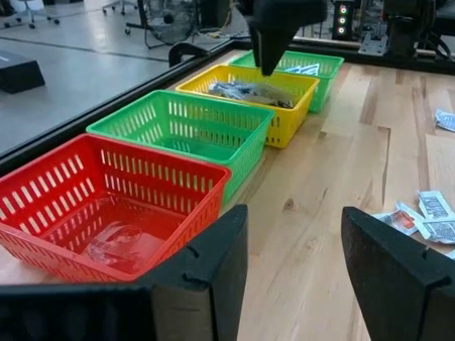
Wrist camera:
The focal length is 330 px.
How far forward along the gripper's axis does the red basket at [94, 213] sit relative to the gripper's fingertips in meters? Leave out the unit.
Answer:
0.173
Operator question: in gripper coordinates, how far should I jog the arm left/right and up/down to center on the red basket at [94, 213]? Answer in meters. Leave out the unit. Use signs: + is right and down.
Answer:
-0.174, 0.093
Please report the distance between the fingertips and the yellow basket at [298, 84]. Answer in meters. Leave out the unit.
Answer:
0.394
